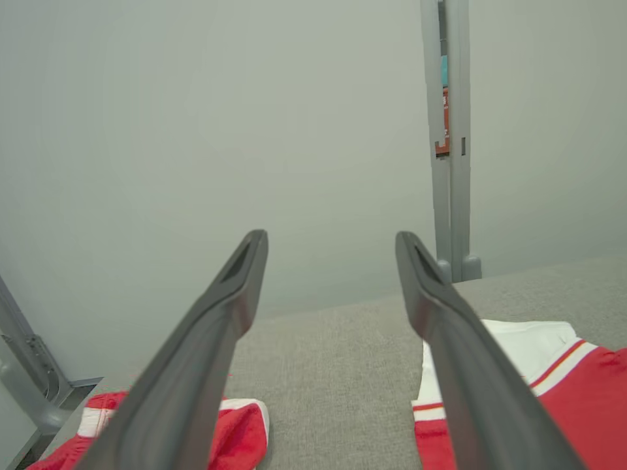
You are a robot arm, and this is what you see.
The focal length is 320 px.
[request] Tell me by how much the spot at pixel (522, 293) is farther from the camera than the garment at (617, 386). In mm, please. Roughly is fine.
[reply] 131 millimeters
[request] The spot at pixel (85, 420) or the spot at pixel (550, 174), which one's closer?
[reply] the spot at pixel (85, 420)
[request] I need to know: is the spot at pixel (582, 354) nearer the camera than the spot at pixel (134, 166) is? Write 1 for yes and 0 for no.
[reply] 1
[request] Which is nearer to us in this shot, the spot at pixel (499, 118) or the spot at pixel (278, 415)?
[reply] the spot at pixel (278, 415)
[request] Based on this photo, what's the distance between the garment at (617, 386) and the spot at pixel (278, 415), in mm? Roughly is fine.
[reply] 268 millimeters
